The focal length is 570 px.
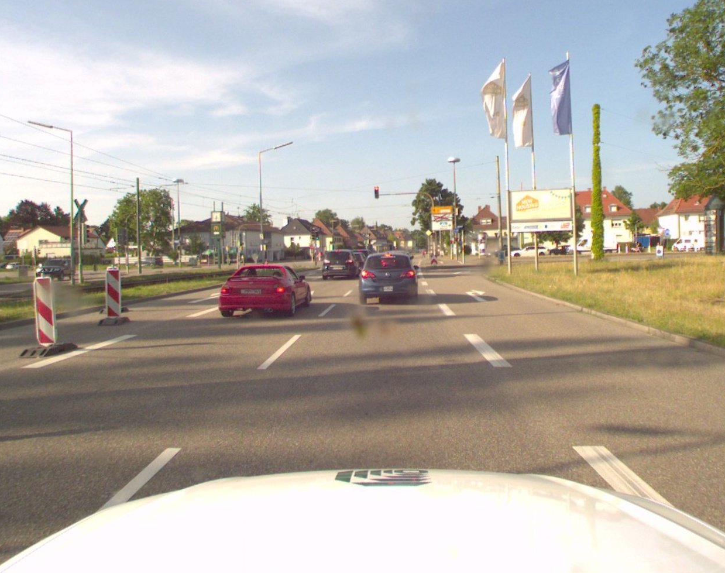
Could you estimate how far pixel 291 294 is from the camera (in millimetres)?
13498

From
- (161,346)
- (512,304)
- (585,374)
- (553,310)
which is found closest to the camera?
(585,374)

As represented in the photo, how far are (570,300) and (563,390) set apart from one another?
33.4 ft

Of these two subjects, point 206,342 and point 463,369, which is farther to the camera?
point 206,342

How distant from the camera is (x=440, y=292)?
67.8 ft

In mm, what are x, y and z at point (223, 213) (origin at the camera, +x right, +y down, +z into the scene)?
(-12869, -6750, 53001)

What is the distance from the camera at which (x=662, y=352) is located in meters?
8.40

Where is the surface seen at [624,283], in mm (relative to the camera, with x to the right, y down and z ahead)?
(10100, -126, 21628)

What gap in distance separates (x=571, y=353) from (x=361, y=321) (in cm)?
522

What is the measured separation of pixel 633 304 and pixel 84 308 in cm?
1398

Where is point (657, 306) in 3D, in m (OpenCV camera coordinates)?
(6.89, 0.45, 13.11)

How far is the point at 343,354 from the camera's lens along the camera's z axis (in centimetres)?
846

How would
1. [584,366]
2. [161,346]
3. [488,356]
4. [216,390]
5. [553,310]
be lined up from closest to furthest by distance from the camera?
1. [216,390]
2. [584,366]
3. [488,356]
4. [161,346]
5. [553,310]

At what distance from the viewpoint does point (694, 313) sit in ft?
38.6

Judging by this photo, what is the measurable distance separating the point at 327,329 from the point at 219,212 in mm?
43655

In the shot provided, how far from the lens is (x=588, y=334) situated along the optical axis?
33.3ft

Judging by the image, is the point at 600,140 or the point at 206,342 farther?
the point at 600,140

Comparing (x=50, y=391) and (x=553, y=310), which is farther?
(x=553, y=310)

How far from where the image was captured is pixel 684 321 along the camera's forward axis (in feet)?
34.9

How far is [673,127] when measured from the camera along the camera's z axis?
697 inches

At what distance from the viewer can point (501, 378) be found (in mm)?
6716

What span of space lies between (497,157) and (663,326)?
143 ft

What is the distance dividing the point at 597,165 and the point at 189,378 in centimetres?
4114
